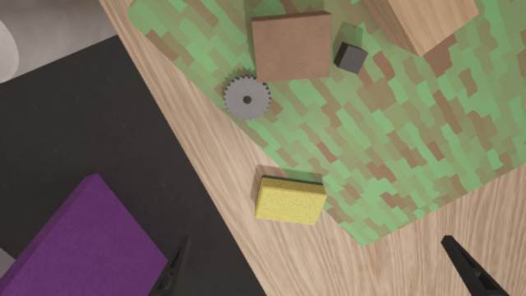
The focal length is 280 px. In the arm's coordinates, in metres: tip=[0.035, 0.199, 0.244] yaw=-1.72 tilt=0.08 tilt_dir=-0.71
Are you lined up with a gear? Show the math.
Gear: pixel (244, 90)
Spot straight below the gripper: (276, 78)
Error right in the image ~ -0.037 m
Error up in the image ~ -0.021 m
Image right, in the arm's axes = (cos(yaw), sin(yaw)) = (cos(-1.72), sin(-1.72)) = (-0.149, -0.989)
Image up, in the arm's axes = (-sin(yaw), cos(yaw)) = (0.989, -0.149)
Move = error right * image right + error up * image up = -0.037 * (-0.149, -0.989) + (-0.021) * (0.989, -0.149) = (-0.015, 0.040) m
Goal = tip + move = (0.035, 0.199) + (-0.015, 0.040) = (0.020, 0.239) m
Distance to move = sqrt((-0.015)**2 + 0.040**2) = 0.043 m
Lined up (within 0.02 m)? 0.043 >= 0.02, so no
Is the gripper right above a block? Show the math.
Block: pixel (350, 57)
Spot straight below the gripper: (276, 78)
Error right in the image ~ 0.080 m
Error up in the image ~ 0.018 m
Image right, in the arm's axes = (cos(yaw), sin(yaw)) = (cos(-1.72), sin(-1.72)) = (-0.149, -0.989)
Image up, in the arm's axes = (-sin(yaw), cos(yaw)) = (0.989, -0.149)
Move = error right * image right + error up * image up = 0.080 * (-0.149, -0.989) + 0.018 * (0.989, -0.149) = (0.006, -0.082) m
Goal = tip + move = (0.035, 0.199) + (0.006, -0.082) = (0.041, 0.117) m
Distance to move = sqrt(0.006**2 + (-0.082)**2) = 0.082 m
Lined up (within 0.02 m)? 0.082 >= 0.02, so no
